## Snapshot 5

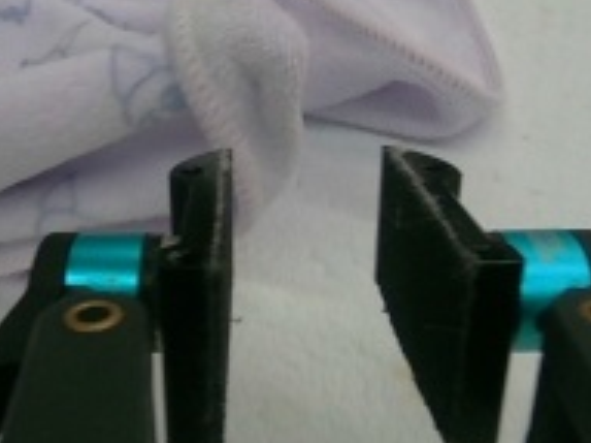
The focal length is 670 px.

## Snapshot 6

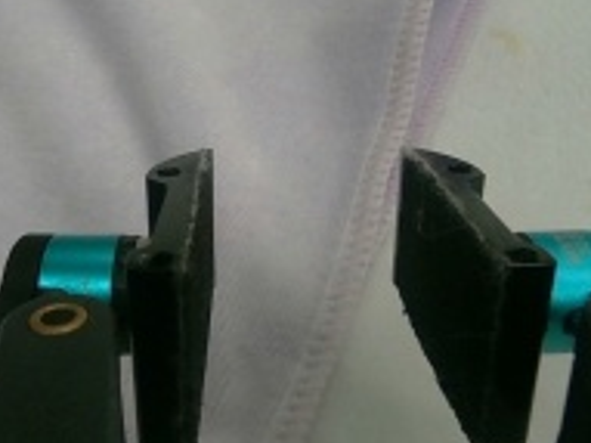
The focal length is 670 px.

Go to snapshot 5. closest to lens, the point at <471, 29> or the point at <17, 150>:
the point at <17, 150>
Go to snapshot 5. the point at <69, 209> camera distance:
171 mm
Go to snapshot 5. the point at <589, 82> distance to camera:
244 mm
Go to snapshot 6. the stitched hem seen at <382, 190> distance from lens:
128 mm
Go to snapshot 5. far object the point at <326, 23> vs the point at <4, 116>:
the point at <326, 23>
